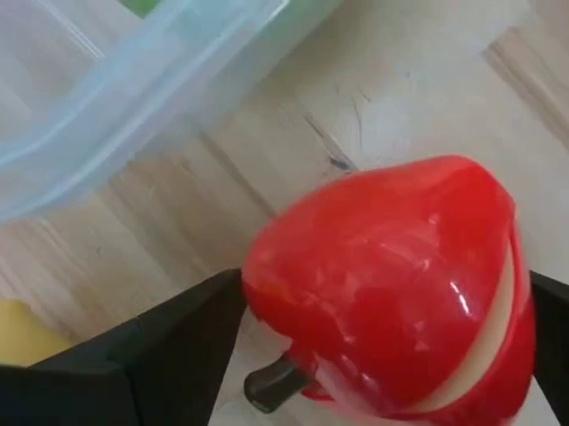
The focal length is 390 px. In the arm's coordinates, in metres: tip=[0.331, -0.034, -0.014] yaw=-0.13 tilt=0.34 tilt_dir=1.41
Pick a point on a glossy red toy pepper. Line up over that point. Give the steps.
Glossy red toy pepper: pixel (396, 288)
Going straight down, the gripper lands at: (373, 281)
Gap right in the image ≈ 0.000 m
Gap up in the image ≈ 0.006 m
Image right, in the arm's axes = (cos(yaw), sin(yaw)) = (cos(-0.13), sin(-0.13)) = (0.992, -0.130)
Image up, in the arm's axes = (-sin(yaw), cos(yaw)) = (0.130, 0.992)
Move = gap right · image right + gap up · image up = 0.000 · (0.992, -0.130) + 0.006 · (0.130, 0.992) = (0.001, 0.006) m
Target = tip + move = (0.331, -0.034) + (0.001, 0.006) = (0.332, -0.028) m
Distance to move = √(0.001² + 0.006²) = 0.006 m
Lined up before moving (within 0.02 m)? 0.006 < 0.02, so yes
